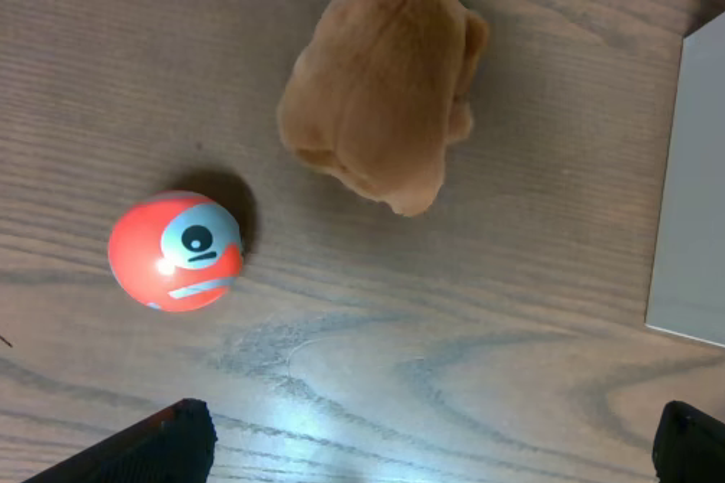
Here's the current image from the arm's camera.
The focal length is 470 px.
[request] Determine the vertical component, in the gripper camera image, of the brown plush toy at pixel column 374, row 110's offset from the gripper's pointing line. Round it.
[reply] 4 cm up
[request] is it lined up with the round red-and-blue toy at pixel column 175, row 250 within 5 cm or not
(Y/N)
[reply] N
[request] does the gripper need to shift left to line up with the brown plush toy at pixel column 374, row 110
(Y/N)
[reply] Y
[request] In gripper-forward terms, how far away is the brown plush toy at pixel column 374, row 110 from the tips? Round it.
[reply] Around 14 cm
